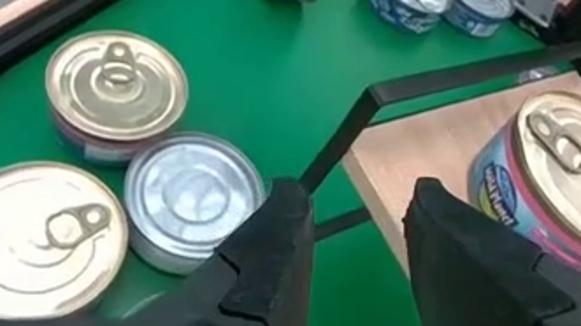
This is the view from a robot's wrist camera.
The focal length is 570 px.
closest between the spot at pixel (378, 249) and the spot at pixel (265, 39): spot at pixel (378, 249)
depth of the spot at pixel (246, 4) (cm): 50.9
depth to the spot at pixel (179, 235) (cm): 33.7
the spot at pixel (55, 25) vs the spot at pixel (406, 2) farther: spot at pixel (406, 2)
sensor-to-spot at pixel (378, 35) distance (cm): 55.3
real distance the spot at pixel (265, 39) to the spot at pixel (406, 2) (cm): 15.8
